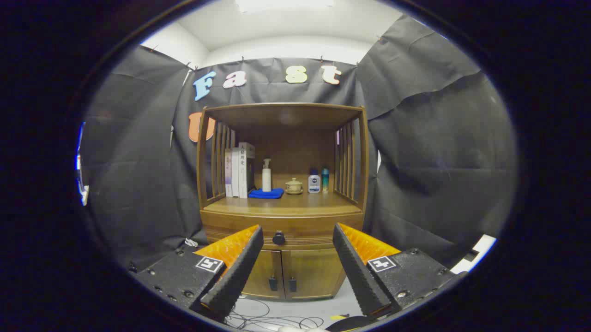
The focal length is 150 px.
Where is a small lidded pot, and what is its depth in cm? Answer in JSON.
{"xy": [293, 186], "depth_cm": 69.0}
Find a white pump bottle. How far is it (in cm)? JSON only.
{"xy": [267, 174], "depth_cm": 70.8}
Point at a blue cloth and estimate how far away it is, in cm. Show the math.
Position in the image: (267, 194)
Edges: (249, 193), (283, 193)
Span in the image = 283 - 249 = 34 px
Actual span ≈ 15.3 cm
Depth = focal length · actual span / span in the image = 150 · 15.3 / 34 = 67.5 cm
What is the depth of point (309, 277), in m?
0.402
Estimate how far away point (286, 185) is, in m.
0.707
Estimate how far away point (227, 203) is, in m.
0.506
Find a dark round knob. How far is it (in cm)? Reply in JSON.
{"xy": [279, 238], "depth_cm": 38.2}
